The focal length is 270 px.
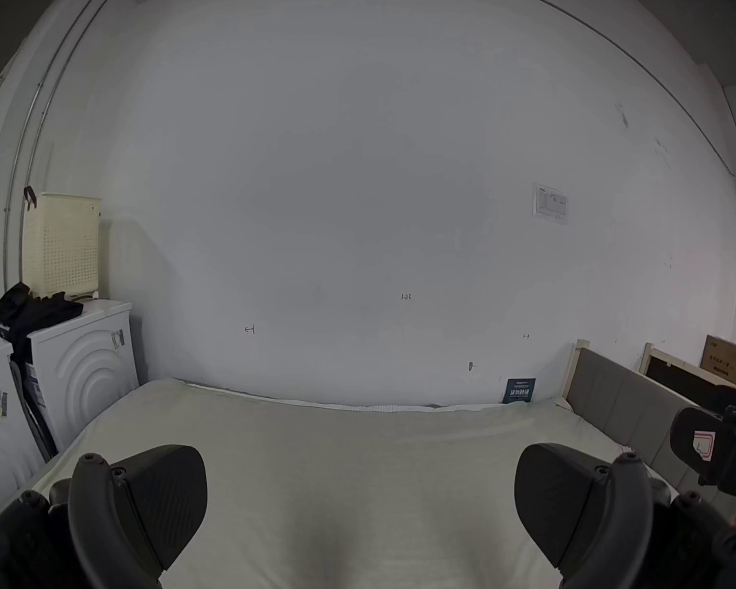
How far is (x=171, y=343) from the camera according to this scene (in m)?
1.105

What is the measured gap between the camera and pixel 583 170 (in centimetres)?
106.0

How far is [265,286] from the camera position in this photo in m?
1.086

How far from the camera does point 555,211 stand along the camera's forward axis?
3.585 feet

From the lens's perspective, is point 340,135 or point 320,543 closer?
point 320,543

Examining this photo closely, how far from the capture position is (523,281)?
1.123 meters

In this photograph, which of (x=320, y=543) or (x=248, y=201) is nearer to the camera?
(x=320, y=543)

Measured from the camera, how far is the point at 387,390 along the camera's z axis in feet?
3.800

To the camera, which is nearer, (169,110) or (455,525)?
(455,525)

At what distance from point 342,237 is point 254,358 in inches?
25.43

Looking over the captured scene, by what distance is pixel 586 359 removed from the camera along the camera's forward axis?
104.1cm

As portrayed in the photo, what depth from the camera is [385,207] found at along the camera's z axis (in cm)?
106.3

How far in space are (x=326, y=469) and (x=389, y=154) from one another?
1.143m

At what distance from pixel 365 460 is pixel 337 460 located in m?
0.084

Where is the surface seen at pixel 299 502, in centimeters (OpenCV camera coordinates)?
(-16.6, 50.2, 52.8)

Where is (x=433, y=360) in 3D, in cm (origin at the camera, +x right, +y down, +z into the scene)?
(28.6, 28.3, 115.0)

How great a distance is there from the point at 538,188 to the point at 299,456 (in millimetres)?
1451

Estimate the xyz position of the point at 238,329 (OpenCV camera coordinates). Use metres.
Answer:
(-0.565, 0.146, 1.106)

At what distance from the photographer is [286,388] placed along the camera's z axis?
1.145 metres

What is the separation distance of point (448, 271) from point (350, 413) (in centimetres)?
69.2

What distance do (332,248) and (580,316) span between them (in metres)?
1.277
